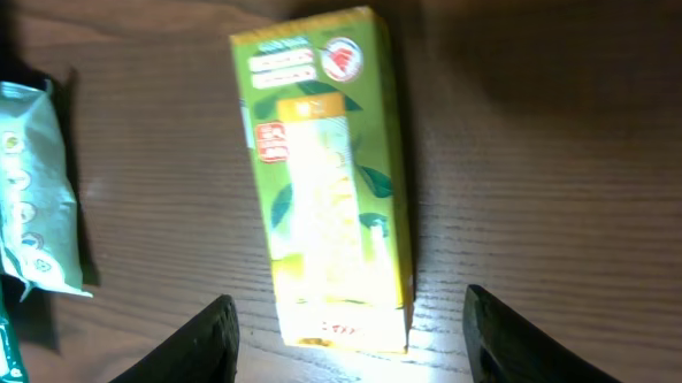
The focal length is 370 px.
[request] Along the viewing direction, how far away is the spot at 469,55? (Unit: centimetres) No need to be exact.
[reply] 15 cm.
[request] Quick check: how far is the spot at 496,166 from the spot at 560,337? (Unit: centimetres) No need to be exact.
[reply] 9 cm.
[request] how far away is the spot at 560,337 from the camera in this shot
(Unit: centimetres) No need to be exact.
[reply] 17 cm.
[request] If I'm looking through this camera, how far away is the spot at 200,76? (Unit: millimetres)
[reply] 186 mm.
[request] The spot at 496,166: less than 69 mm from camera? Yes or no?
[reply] No.
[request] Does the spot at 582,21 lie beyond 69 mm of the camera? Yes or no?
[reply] Yes.
